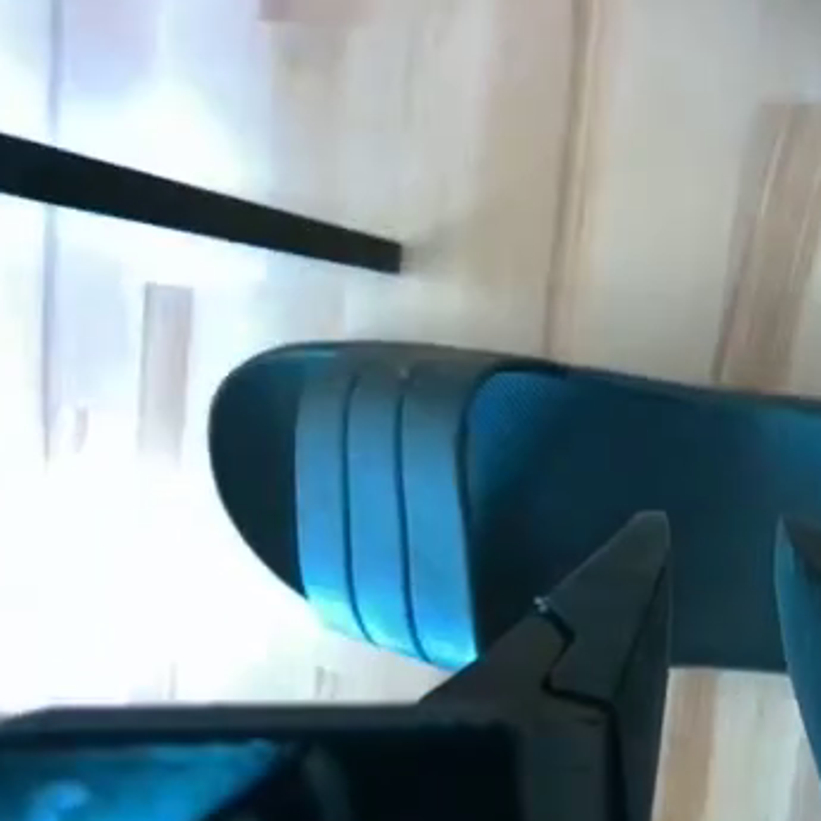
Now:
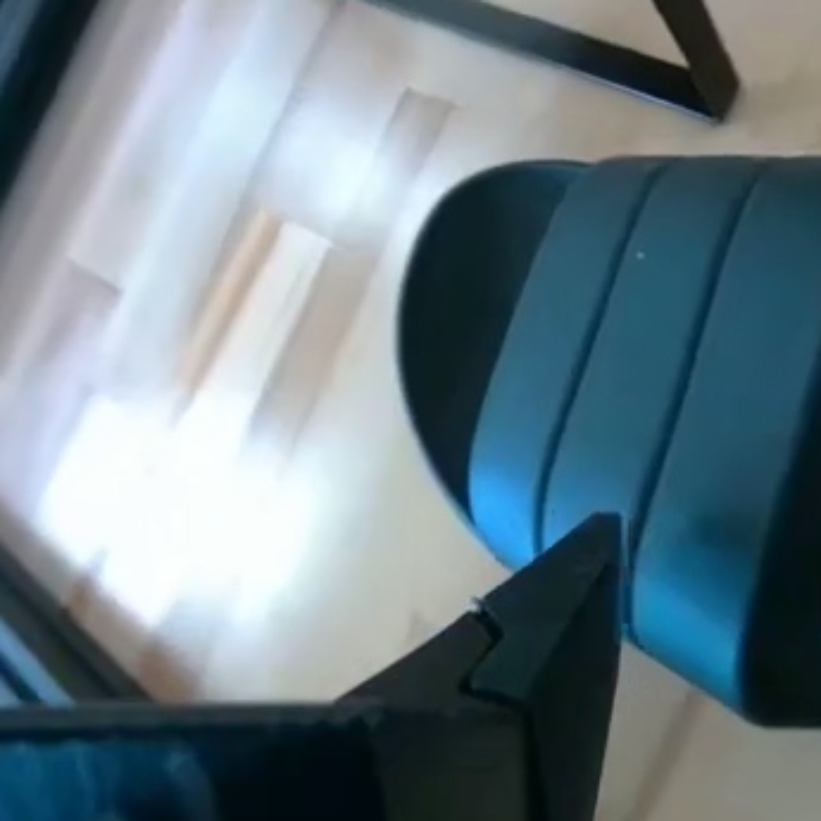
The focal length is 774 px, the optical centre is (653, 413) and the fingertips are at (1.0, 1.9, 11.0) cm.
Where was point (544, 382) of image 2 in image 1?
[331, 543]
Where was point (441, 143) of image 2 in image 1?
[193, 327]
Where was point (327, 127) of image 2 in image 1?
[90, 334]
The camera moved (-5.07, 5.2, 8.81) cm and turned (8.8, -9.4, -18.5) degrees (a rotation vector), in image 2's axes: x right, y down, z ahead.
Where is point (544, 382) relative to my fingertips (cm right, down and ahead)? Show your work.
Match in image 1: (331, 543)
Lens distortion: small
With the camera's turn undone = (331, 543) rotated by (-8.8, 9.4, 18.5) degrees = (421, 569)
Shift in y = 569 - 382 = 187 px
Pixels from centre = 569 - 413 = 156 px
Depth = (focal length × move down - pixels from centre × move ahead) / shift = (774 × 5.2 - 156 × 8.81) / 187 = (4024.8 - 1374.36) / 187 = 2650.44 / 187 = 14.2 cm
Right of the camera = (x - centre x) × depth / focal length = (544 - 653) × 14.2 / 774 = -2.0 cm
Down from the camera = (y - centre y) × depth / focal length = (382 - 413) × 14.2 / 774 = -0.6 cm
From the fingertips = (right, down, depth) - fingertips = (-2.0, -0.6, 14.2) - (1.0, 1.9, 11.0) = (-3.0, -2.5, 3.2) cm
Would the fingertips close on that exact spot? no
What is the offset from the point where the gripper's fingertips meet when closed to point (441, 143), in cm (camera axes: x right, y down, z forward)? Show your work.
Match in image 1: (193, 327)
Lens distortion: small
With the camera's turn undone = (193, 327) rotated by (-8.8, 9.4, 18.5) degrees = (382, 337)
Shift in y = 337 - 143 = 194 px
Pixels from centre = 337 - 413 = -76 px
Depth = (focal length × move down - pixels from centre × move ahead) / shift = (774 × 5.2 - (-76) × 8.81) / 194 = (4024.8 - (-669.56)) / 194 = 4694.36 / 194 = 24.2 cm
Right of the camera = (x - centre x) × depth / focal length = (441 - 653) × 24.2 / 774 = -6.6 cm
Down from the camera = (y - centre y) × depth / focal length = (143 - 413) × 24.2 / 774 = -8.4 cm
From the fingertips = (right, down, depth) - fingertips = (-6.6, -8.4, 24.2) - (1.0, 1.9, 11.0) = (-7.6, -10.3, 13.2) cm
Would the fingertips close on that exact spot? no
